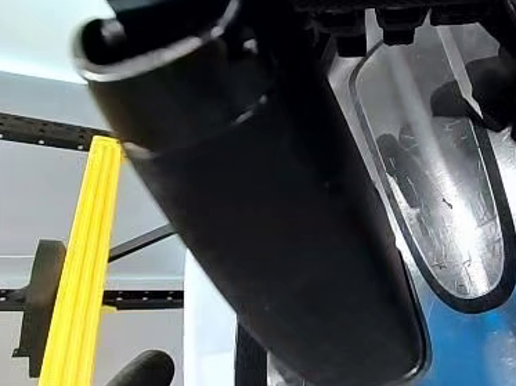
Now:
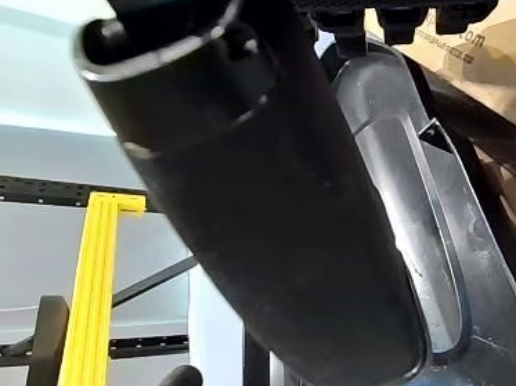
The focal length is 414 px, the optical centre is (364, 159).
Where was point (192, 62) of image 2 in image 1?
on the gripper
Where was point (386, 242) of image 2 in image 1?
on the gripper
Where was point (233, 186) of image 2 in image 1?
on the gripper
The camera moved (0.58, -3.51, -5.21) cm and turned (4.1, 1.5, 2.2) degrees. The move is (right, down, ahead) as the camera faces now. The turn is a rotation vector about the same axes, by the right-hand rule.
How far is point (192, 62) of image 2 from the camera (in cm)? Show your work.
In image 1: it moves with the camera, so can't triangulate
Depth ≈ 4.8 cm
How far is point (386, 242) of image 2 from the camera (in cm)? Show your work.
In image 1: it moves with the camera, so can't triangulate
Depth ≈ 7.2 cm
